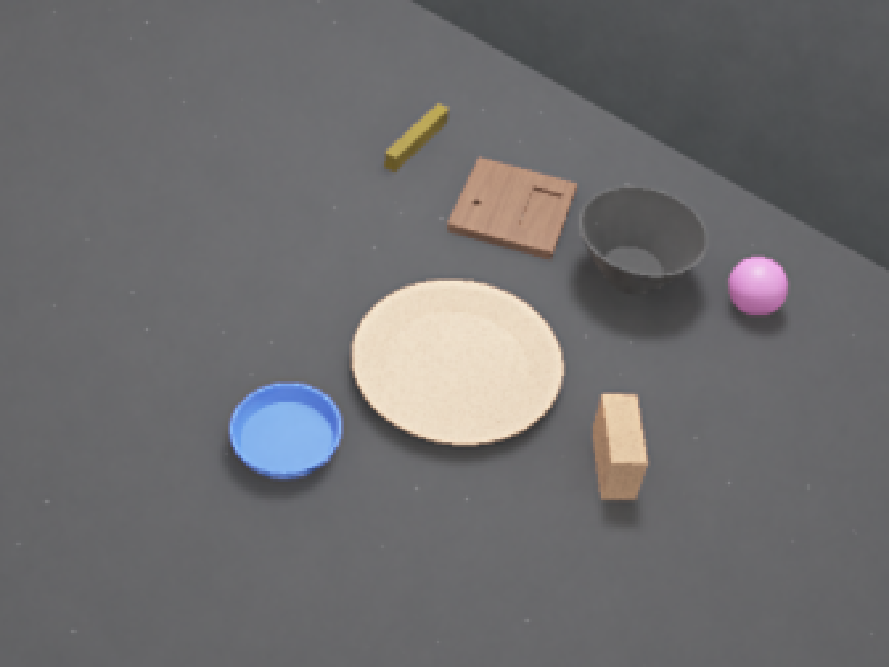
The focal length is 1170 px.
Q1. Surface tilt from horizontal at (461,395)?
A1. 0°

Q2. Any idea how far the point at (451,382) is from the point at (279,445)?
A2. 5.0 inches

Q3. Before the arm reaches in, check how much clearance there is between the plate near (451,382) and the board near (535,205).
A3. 2.2 inches

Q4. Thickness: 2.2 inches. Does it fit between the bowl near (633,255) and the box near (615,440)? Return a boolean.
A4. True

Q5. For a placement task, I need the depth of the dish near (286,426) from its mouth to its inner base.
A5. 0.5 inches

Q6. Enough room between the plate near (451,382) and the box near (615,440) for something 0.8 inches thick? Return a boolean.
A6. True

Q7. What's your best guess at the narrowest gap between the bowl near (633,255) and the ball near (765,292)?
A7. 1.2 inches

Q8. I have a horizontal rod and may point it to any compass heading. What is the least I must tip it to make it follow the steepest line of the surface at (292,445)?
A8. 0°

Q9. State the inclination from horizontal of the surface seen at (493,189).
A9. 1°

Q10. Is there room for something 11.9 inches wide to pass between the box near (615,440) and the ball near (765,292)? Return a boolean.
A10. False

